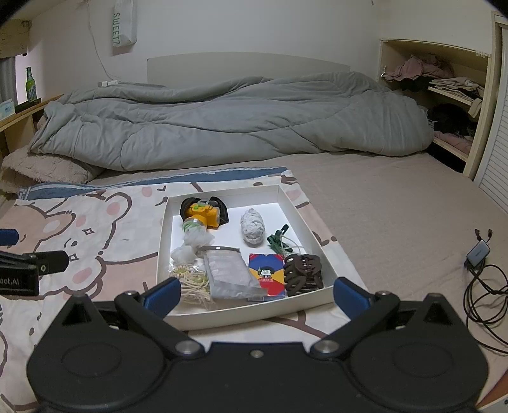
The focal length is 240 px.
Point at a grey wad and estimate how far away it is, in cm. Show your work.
Pixel: (252, 227)
Endpoints: (251, 207), (254, 247)
Size in the image = √((254 − 251)² + (247 − 207)²) = 40 px
Real size ≈ 8.3 cm
Depth = focal length × real size ÷ size in the image = 240 × 8.3 ÷ 40 = 49.8 cm
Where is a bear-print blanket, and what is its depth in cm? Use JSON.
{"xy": [95, 241], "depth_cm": 46.4}
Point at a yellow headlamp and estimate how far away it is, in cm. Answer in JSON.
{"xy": [203, 216], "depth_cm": 48.6}
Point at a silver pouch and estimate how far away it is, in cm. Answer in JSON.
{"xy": [228, 275], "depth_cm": 35.8}
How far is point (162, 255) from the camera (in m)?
0.40
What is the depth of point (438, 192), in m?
0.70
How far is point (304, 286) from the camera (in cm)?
35.5
